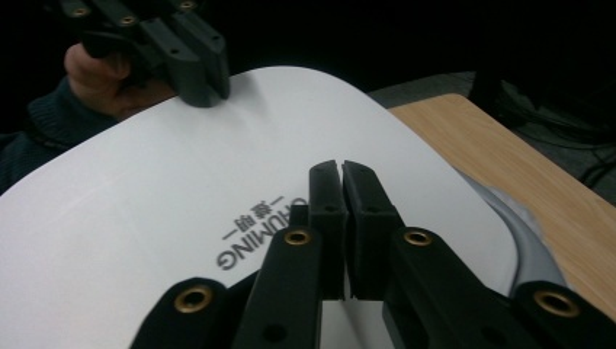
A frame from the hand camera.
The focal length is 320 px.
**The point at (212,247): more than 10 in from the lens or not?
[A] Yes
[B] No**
B

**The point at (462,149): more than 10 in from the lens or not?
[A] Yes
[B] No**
A

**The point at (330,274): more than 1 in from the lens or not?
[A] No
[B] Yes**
B

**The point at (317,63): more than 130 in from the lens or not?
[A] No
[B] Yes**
A

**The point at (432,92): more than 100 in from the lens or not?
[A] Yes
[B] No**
B

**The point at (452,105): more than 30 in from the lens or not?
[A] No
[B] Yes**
A

